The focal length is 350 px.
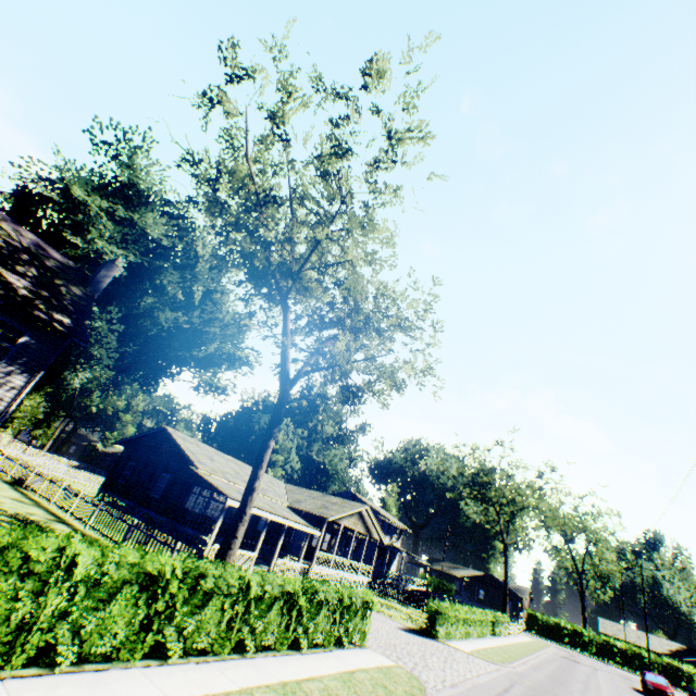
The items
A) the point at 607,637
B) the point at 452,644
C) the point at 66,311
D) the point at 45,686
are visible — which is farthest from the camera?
the point at 607,637

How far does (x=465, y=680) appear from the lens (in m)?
14.0

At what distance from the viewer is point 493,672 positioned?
17.1 m

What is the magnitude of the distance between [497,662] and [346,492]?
3539 centimetres

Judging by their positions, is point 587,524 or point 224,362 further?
point 587,524

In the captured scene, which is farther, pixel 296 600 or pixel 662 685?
pixel 662 685

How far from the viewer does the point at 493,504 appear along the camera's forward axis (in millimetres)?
46219

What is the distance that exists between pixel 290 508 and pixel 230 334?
29.0m

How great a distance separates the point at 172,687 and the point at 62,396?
84.3 metres

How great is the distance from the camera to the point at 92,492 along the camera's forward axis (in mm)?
33656

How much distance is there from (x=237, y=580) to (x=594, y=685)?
31336mm

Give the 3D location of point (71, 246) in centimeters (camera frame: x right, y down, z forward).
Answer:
(-2649, -973, 3331)

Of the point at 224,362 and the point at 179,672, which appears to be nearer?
the point at 179,672

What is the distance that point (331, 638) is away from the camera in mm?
11766

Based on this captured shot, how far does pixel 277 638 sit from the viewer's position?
10203mm

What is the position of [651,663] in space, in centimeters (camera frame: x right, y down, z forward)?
(4217, 4383, 4828)

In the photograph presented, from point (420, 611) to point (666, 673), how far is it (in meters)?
44.7

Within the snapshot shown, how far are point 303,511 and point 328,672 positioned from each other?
2075 centimetres

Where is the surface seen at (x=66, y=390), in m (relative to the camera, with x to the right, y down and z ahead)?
(-57.05, 8.72, 70.62)

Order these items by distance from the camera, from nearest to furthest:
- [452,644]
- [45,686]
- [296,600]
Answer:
[45,686] < [296,600] < [452,644]

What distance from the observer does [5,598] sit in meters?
5.27

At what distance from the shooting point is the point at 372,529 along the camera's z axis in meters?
34.0

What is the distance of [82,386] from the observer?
74188mm
